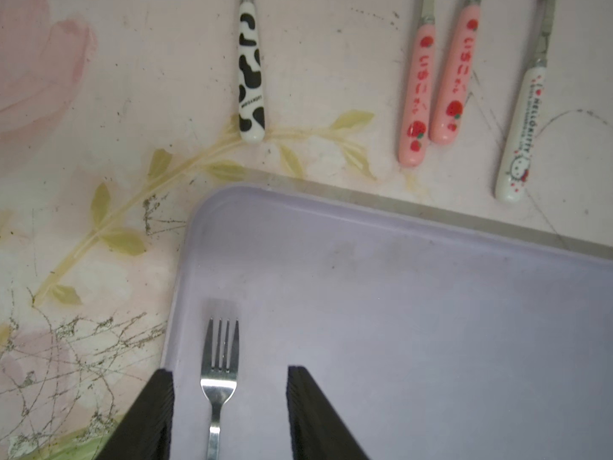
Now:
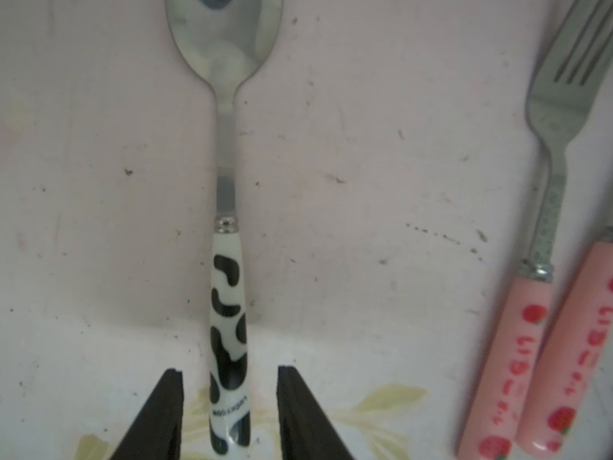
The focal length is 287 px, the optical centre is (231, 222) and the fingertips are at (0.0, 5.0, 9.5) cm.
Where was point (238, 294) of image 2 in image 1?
[255, 35]
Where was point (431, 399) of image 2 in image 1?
[378, 120]
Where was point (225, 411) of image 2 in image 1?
[249, 102]
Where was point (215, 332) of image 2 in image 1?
[242, 58]
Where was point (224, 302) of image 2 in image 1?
[247, 38]
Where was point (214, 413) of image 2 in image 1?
[242, 106]
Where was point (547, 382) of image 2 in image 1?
[443, 90]
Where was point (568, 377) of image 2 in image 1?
[453, 82]
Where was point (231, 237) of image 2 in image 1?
[250, 4]
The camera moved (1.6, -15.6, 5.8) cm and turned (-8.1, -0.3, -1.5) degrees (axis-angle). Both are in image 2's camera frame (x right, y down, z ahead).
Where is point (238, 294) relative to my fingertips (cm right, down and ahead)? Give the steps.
In image 1: (255, 35)
Lens distortion: small
Without the rotation = (255, 35) rotated by (8.1, 0.3, 1.5) degrees = (265, -28)
Disparity in y = -28 - 294 = -322 px
Pixels from centre = -28 - 222 = -250 px
Depth = (focal length * move down - pixels from centre * move ahead) / disparity = (287 * (-15.6) - (-250) * 5.8) / (-322) = (-4477.2 - (-1450)) / (-322) = -3027.2 / (-322) = 9.4 cm
Right of the camera: about 0.2 cm
Down from the camera: about 2.2 cm
Offset = (right, down, depth) - fingertips = (0.2, 2.2, 9.4) - (0.0, 5.0, 9.5) = (0.2, -2.8, -0.1) cm
Between the fingers? no
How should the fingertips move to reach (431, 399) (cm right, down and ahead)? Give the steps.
In image 1: (378, 120)
Lens distortion: small
Without the rotation = (378, 120) rotated by (8.1, 0.3, 1.5) degrees = (393, 75)
Disparity in y = 75 - 399 = -324 px
Pixels from centre = 75 - 222 = -147 px
Depth = (focal length * move down - pixels from centre * move ahead) / disparity = (287 * (-15.6) - (-147) * 5.8) / (-324) = (-4477.2 - (-852.6)) / (-324) = -3624.6 / (-324) = 11.2 cm
Right of the camera: about 7.8 cm
Down from the camera: about 6.5 cm
Offset = (right, down, depth) - fingertips = (7.8, 6.5, 11.2) - (0.0, 5.0, 9.5) = (7.8, 1.5, 1.7) cm
Between the fingers? no
